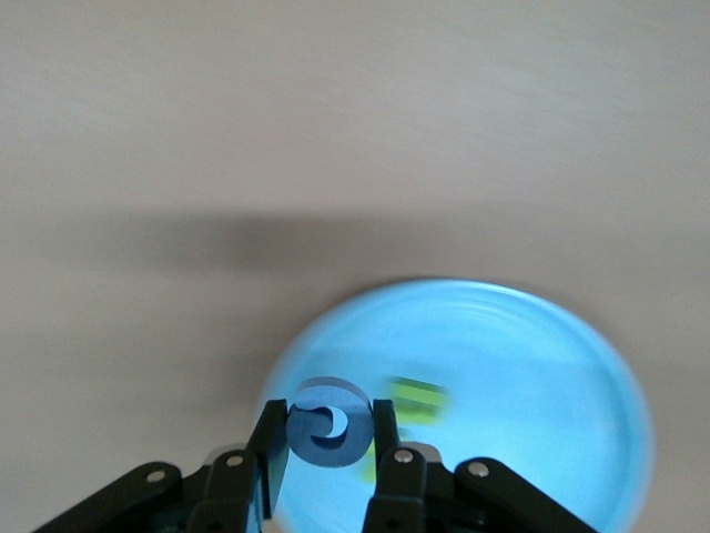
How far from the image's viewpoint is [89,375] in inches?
10.01

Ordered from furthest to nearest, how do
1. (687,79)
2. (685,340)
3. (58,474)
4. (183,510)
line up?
1. (58,474)
2. (685,340)
3. (687,79)
4. (183,510)

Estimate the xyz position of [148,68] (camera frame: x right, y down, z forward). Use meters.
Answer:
(-0.105, -0.100, 0.214)

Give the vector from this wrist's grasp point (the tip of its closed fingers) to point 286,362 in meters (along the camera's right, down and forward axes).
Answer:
(-0.029, -0.007, 0.078)

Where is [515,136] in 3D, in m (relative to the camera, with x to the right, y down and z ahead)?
(0.077, -0.065, 0.209)

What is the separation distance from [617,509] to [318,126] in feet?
0.821

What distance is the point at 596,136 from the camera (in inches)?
8.11

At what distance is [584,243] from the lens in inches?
8.56

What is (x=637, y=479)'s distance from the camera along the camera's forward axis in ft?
0.710

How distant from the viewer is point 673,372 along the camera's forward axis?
228 millimetres

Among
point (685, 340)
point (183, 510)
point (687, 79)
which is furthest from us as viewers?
point (685, 340)

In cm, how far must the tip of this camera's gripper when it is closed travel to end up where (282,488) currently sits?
10.6

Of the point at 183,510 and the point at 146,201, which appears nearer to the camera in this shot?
the point at 183,510

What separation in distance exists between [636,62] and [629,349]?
0.143m

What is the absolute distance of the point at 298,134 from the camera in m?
0.216

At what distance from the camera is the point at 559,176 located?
211 millimetres

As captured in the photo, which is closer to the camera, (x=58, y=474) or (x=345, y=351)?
(x=345, y=351)

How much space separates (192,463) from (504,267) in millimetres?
218

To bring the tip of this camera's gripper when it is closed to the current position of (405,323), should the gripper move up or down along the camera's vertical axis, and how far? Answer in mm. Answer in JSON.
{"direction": "up", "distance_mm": 30}

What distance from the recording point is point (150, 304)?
0.241m

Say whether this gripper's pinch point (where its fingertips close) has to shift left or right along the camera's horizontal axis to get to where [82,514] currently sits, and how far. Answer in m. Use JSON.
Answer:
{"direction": "left", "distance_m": 0.051}

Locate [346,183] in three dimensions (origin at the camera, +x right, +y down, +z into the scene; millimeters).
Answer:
(-6, -43, 220)

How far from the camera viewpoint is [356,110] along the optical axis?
0.211 m

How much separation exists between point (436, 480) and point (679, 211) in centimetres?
18.9

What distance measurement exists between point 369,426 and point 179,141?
0.560 ft

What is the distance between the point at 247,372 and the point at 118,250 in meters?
0.099

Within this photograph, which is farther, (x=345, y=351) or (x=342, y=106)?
(x=345, y=351)
